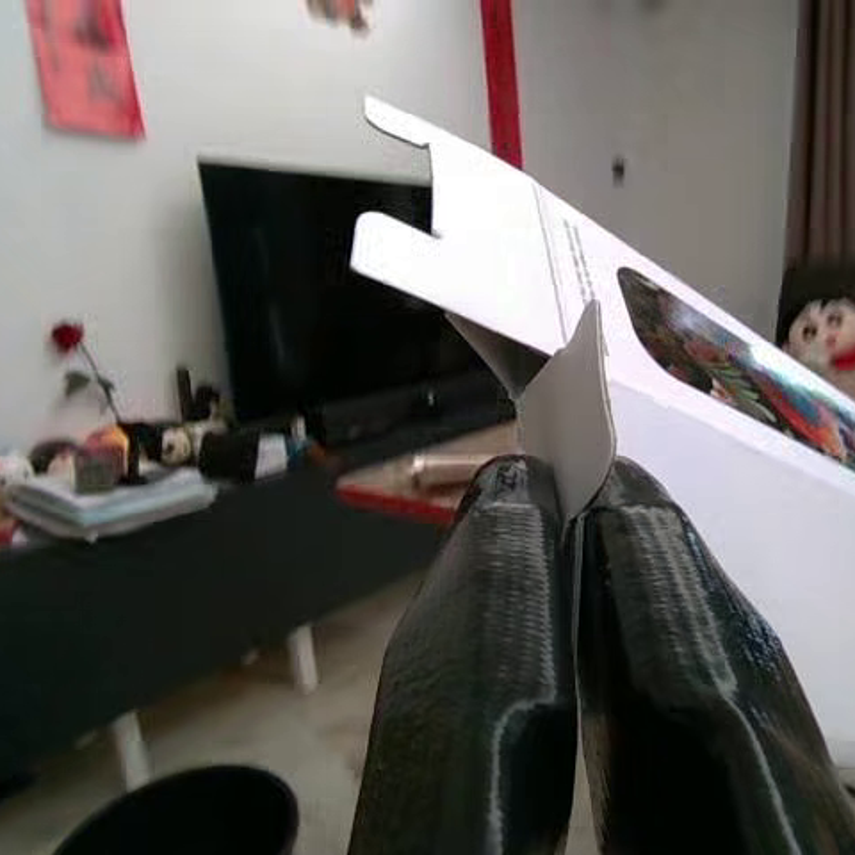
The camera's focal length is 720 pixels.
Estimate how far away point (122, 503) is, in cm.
106.0
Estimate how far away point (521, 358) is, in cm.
11.8
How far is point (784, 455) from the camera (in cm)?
14.4
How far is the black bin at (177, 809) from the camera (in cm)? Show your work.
Real size ≈ 24.5 cm
Endpoints: (100, 809), (298, 809)
Size in pixels = 298 - 100 = 198 px
Distance from the camera = focal length · real size / size in pixels = 720 · 24.5 / 198 = 89.1 cm
